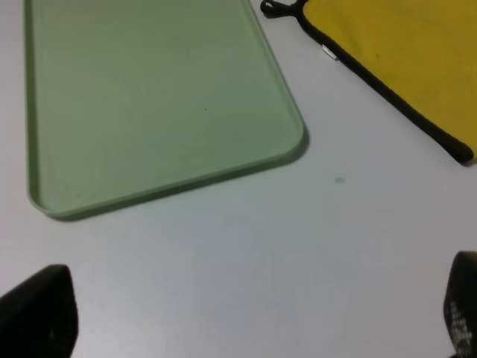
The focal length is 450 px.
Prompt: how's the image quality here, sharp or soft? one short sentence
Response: The image is a little soft and low resolution.

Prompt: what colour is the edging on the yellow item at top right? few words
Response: Black

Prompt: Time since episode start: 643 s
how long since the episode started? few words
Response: 643 s

Prompt: What left-right shift would put the TCP in line with the tray located at [149, 97]?
Response: Left by 10 cm.

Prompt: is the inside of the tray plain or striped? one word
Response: Plain

Prompt: Please say if the spot located at [402, 53] is on the left or right of the tool.
Response: Right.

